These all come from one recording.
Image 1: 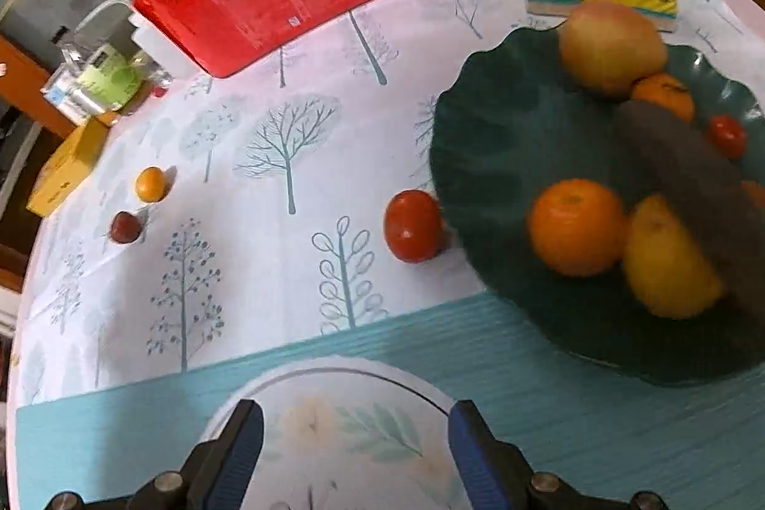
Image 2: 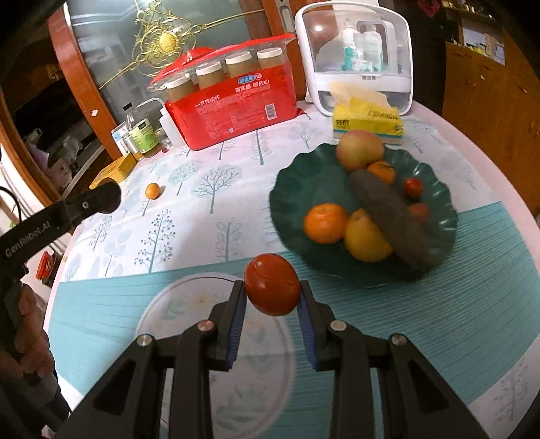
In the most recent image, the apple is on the right.
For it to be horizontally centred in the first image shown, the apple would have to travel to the left.
